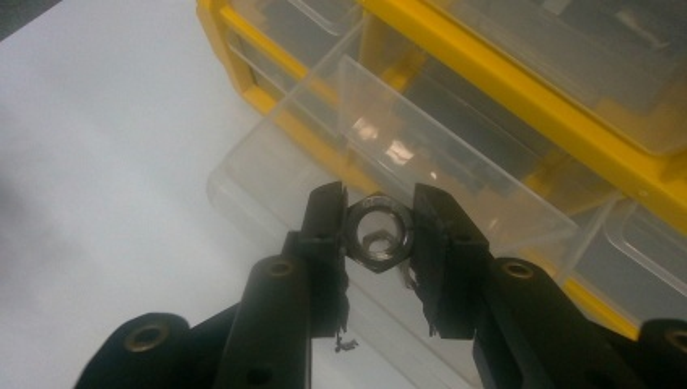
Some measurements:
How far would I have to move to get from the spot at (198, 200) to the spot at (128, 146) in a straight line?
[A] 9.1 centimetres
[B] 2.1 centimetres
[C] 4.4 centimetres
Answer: A
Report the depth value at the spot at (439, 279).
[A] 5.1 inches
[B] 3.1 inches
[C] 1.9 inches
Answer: B
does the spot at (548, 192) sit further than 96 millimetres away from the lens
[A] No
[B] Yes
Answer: B
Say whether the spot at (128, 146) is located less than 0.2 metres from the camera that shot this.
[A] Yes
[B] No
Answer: B
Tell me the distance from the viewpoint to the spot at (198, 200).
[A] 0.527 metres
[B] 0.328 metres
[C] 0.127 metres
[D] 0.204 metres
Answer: B
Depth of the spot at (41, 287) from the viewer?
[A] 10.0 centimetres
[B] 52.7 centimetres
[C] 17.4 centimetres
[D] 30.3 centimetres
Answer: D
